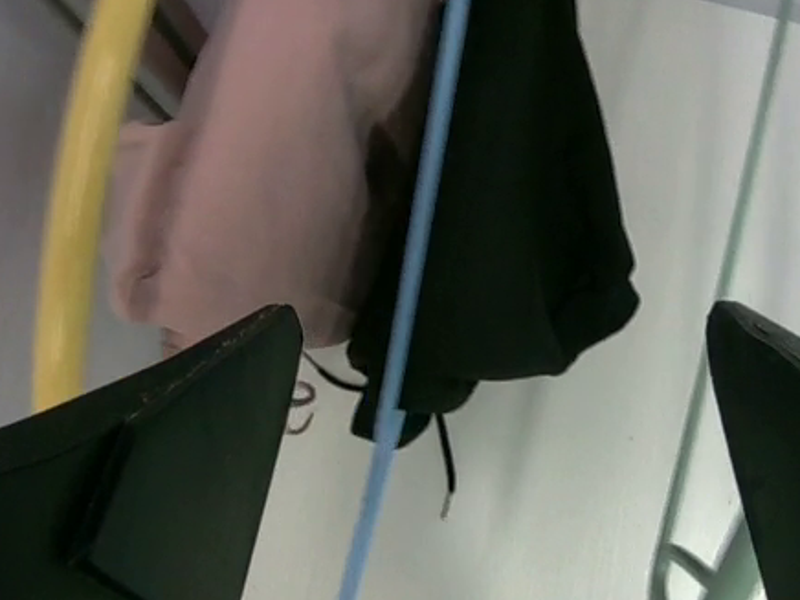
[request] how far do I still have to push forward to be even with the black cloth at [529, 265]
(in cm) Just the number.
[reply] 13.5
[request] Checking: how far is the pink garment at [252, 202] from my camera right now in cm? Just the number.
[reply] 25.1
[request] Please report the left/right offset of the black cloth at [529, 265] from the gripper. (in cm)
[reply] right by 1.4
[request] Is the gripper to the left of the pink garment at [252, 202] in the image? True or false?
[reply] false
